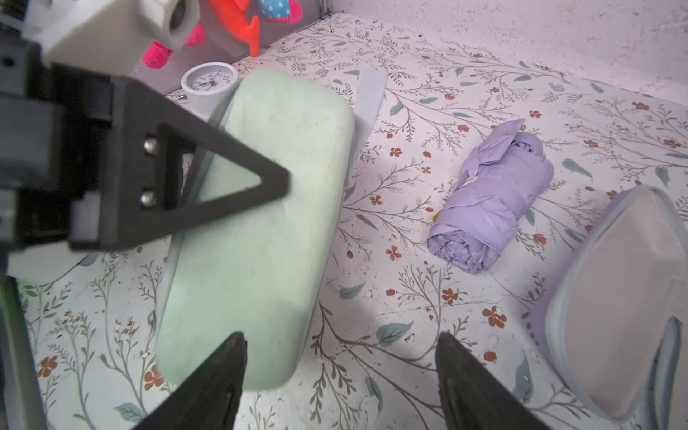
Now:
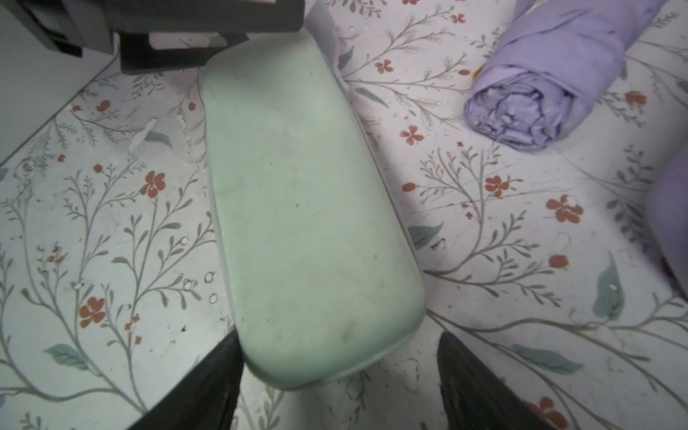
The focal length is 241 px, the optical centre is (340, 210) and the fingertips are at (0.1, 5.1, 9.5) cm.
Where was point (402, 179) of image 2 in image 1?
[386, 286]
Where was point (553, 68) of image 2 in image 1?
[473, 230]
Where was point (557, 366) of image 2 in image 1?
out of view
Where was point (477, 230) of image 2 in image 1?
[436, 328]
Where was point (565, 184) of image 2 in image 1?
[495, 298]
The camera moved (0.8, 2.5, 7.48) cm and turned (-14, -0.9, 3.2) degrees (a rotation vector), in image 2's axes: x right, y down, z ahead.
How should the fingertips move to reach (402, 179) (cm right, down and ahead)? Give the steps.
Match in image 1: (386, 286)
Lens distortion: small, but non-square pixels can throw off triangulation
Depth by eye ~ 15.0 cm
Right of the camera = (x - centre x) * depth / focal length = (402 - 340) * 15.0 / 241 = 3.9 cm
Down from the camera = (y - centre y) * depth / focal length = (179 - 210) * 15.0 / 241 = -1.9 cm
Offset = (right, down, depth) - fingertips = (3.9, -1.9, 15.0) - (0.1, 5.1, 9.5) = (3.8, -7.0, 5.5) cm
Between the fingers? no
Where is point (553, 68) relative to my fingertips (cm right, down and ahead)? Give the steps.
Match in image 1: (473, 230)
Lens distortion: small, but non-square pixels can throw off triangulation
Depth by eye ~ 11.5 cm
Right of the camera ~ 10.2 cm
Down from the camera ~ -6.3 cm
Offset = (right, down, depth) - fingertips = (10.2, -6.3, 11.5) - (0.1, 5.1, 9.5) = (10.1, -11.4, 2.0) cm
Between the fingers? no
